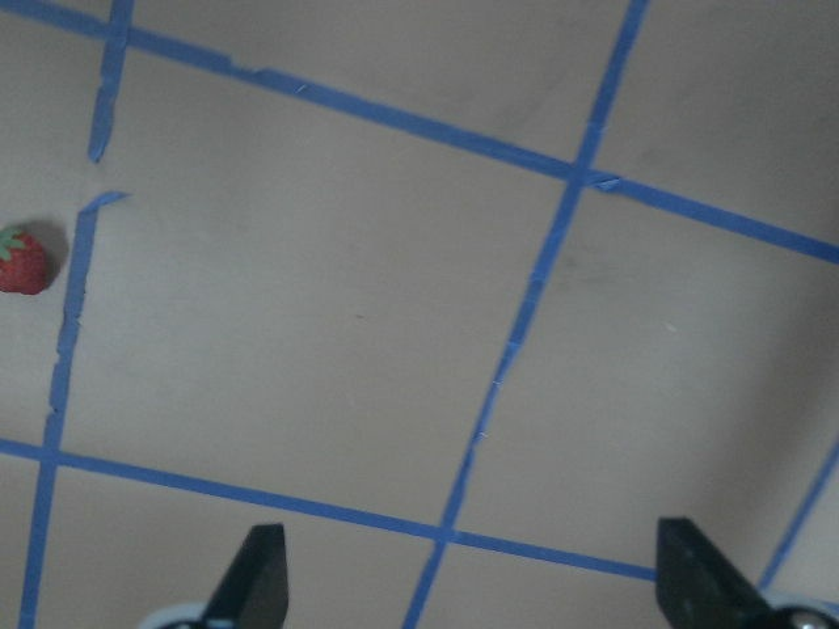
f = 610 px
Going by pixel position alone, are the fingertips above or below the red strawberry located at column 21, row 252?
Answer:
Below.
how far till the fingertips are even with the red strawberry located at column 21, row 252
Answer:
14.4cm.
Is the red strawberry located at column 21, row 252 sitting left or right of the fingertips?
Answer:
Left.
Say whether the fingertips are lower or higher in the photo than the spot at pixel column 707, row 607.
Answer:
Higher.
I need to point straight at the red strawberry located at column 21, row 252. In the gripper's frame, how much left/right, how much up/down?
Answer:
21.0cm to the left; 7.5cm up.
